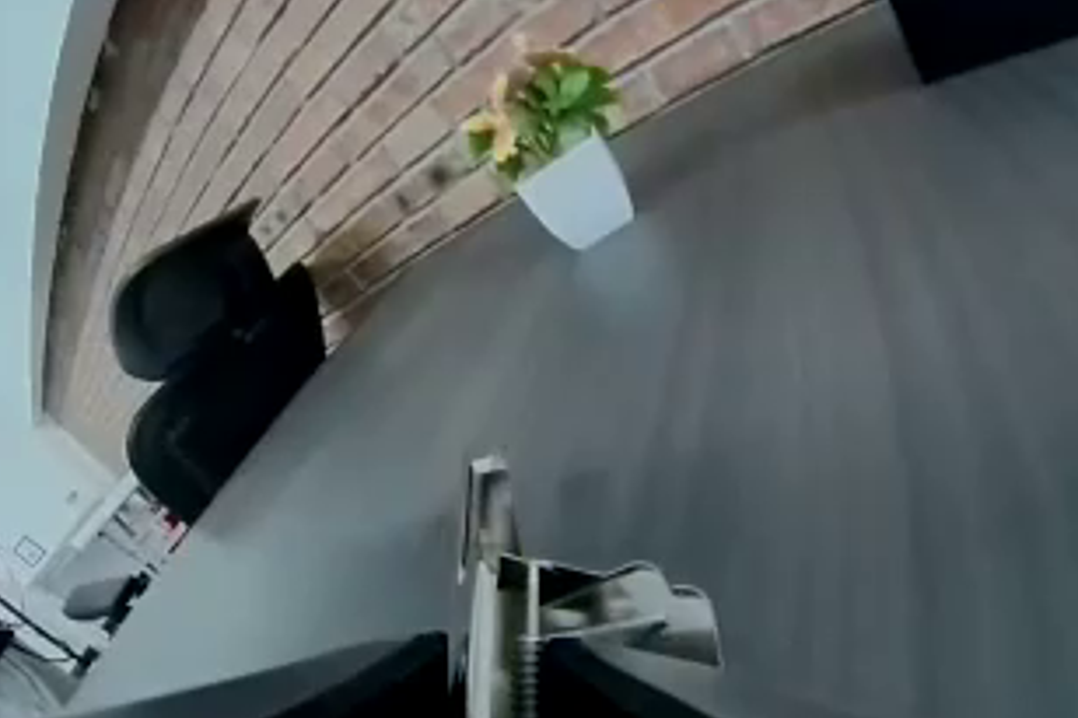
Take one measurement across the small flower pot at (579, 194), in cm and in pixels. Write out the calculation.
Physical size ≈ 6.3 cm
Edge pixels: (544, 220), (621, 172)
Size in pixels = √((621 − 544)² + (220 − 172)²) = 91 px
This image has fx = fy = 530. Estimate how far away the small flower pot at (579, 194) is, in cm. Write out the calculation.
Depth = focal length × physical size ÷ size in pixels = 530 × 6.3 ÷ 91 = 36.7 cm
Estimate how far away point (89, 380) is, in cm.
205.6
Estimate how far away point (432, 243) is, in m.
0.822
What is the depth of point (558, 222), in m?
0.371
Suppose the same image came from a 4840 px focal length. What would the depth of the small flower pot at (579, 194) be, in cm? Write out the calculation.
Depth = focal length × physical size ÷ size in pixels = 4840 × 6.3 ÷ 91 = 335.1 cm
